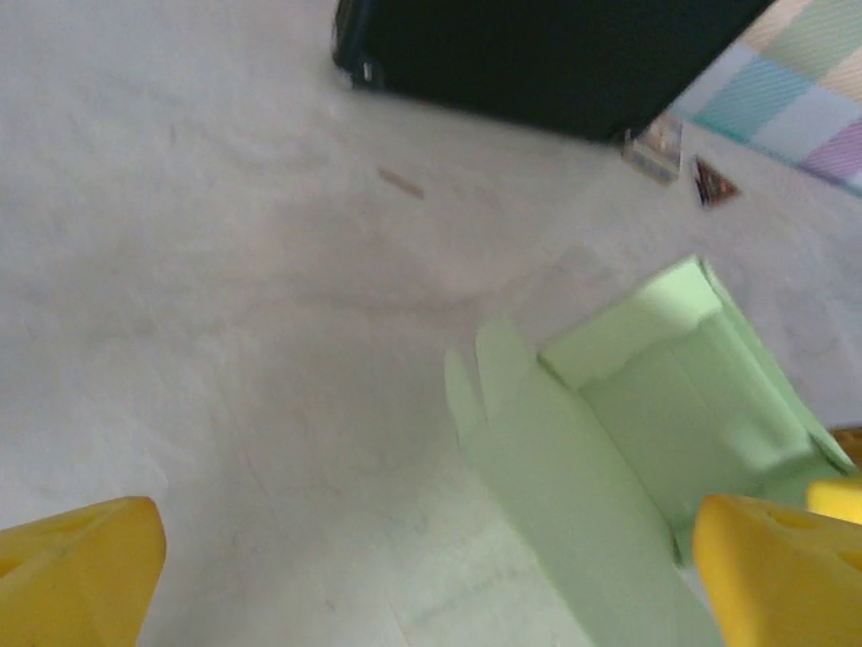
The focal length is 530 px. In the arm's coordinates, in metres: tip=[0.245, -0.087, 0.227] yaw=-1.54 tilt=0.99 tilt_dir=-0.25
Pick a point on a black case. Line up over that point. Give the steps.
Black case: at (585, 68)
Where the gripper would land: (265, 574)
Gap right in the image ≈ 0.188 m
Gap up in the image ≈ 0.360 m
Image right, in the arm's axes = (cos(yaw), sin(yaw)) = (cos(-1.54), sin(-1.54)) = (0.031, -1.000)
Image up, in the arm's axes = (-sin(yaw), cos(yaw)) = (1.000, 0.031)
Move = gap right × image right + gap up × image up = 0.188 × (0.031, -1.000) + 0.360 × (1.000, 0.031) = (0.366, -0.177) m
New position = tip + move = (0.245, -0.087) + (0.366, -0.177) = (0.611, -0.264) m
Distance to move = √(0.366² + (-0.177)²) = 0.407 m
Already lined up (within 0.02 m)? 0.407 ≥ 0.02, so no
